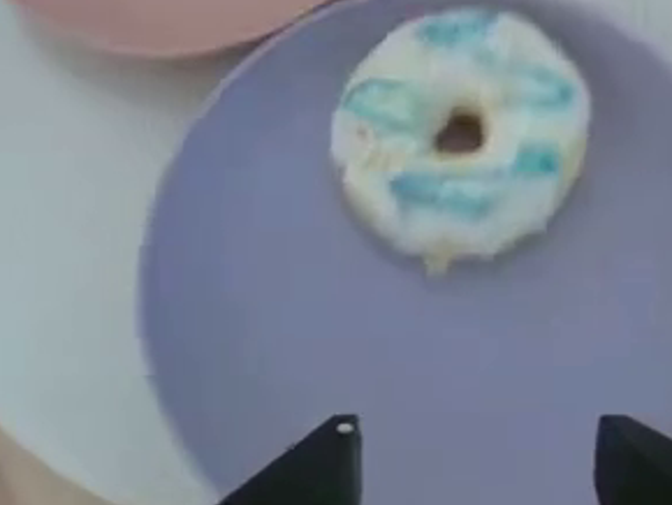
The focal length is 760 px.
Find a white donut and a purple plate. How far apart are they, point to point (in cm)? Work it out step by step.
White donut: at (464, 77), depth ~ 23.7 cm
Purple plate: at (480, 357), depth ~ 24.9 cm
Difference in the image plane ~ 8.9 cm
Depth difference = 24.9 - 23.7 = 1.2 cm
Straight-line distance = sqrt(difference in the image plane**2 + depth difference**2) = sqrt(8.9**2 + 1.2**2) = 9.0 cm
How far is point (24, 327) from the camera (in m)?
0.283
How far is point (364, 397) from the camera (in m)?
0.253
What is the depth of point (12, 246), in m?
0.291
